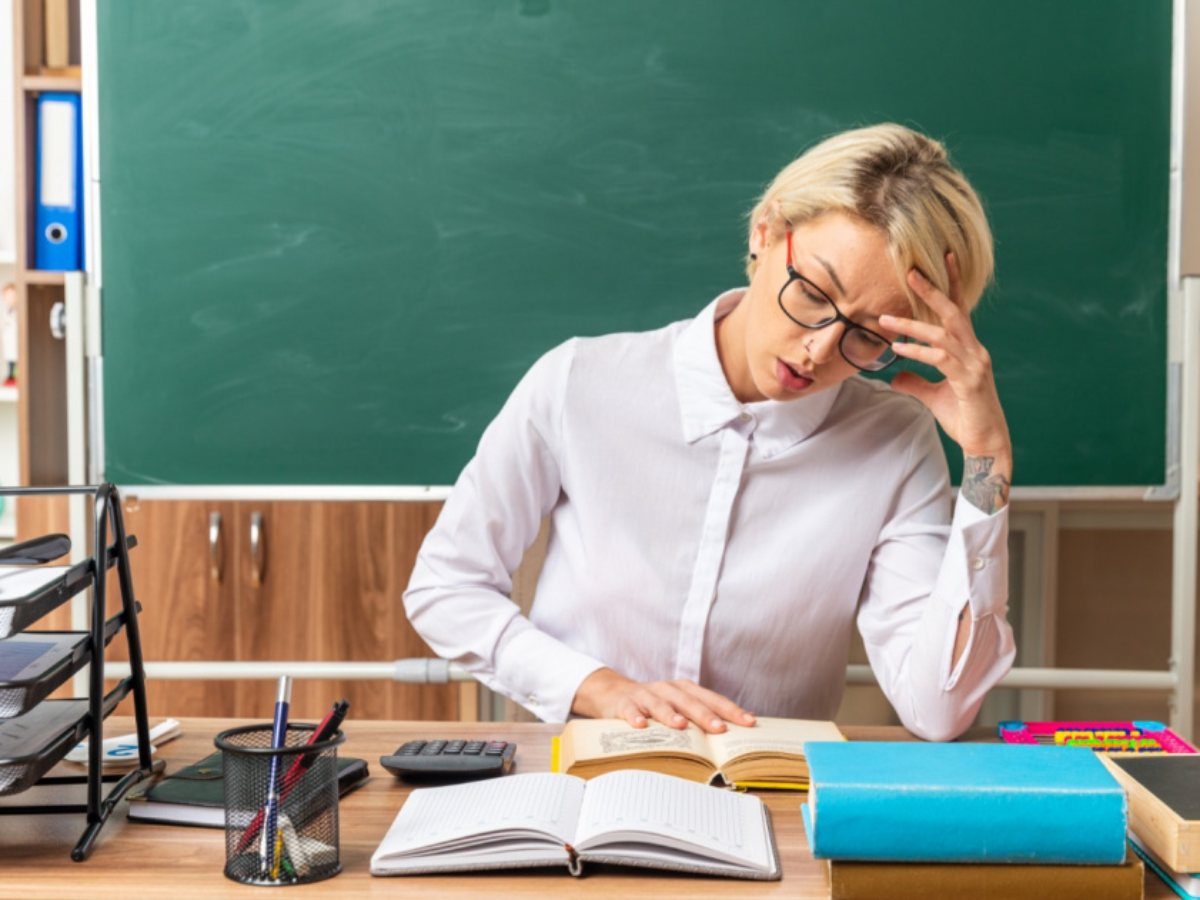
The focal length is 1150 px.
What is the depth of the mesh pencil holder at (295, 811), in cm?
86.3
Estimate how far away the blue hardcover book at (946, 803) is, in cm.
81.9
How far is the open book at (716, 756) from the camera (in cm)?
109.2
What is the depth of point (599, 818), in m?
0.894
